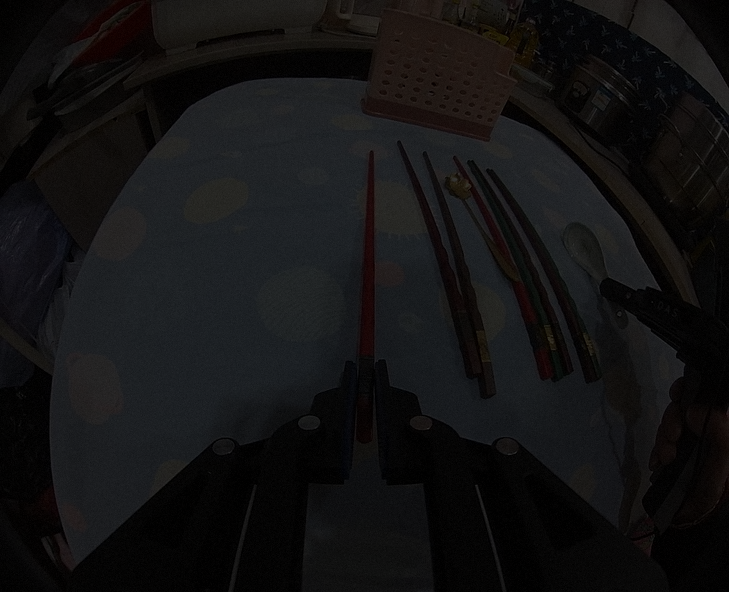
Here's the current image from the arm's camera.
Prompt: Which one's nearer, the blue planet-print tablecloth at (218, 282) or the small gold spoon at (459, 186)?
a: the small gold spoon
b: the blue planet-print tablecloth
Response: b: the blue planet-print tablecloth

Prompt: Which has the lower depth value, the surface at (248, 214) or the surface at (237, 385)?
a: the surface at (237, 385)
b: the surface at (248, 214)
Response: a: the surface at (237, 385)

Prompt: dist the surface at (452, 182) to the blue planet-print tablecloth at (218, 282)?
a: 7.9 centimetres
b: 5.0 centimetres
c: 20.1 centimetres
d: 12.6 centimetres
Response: c: 20.1 centimetres

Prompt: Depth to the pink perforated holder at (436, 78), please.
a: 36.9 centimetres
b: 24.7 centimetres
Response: b: 24.7 centimetres

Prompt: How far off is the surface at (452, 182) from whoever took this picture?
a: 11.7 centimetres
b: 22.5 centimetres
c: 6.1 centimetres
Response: b: 22.5 centimetres

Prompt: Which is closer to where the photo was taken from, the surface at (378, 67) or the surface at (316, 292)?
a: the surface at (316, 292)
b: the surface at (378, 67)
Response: a: the surface at (316, 292)

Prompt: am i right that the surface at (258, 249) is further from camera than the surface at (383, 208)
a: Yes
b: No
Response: b: No

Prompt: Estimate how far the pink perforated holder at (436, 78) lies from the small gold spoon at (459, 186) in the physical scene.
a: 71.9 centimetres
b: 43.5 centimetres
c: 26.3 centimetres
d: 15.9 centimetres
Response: d: 15.9 centimetres

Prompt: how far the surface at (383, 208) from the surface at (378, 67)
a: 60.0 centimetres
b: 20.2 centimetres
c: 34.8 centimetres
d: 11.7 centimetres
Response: b: 20.2 centimetres

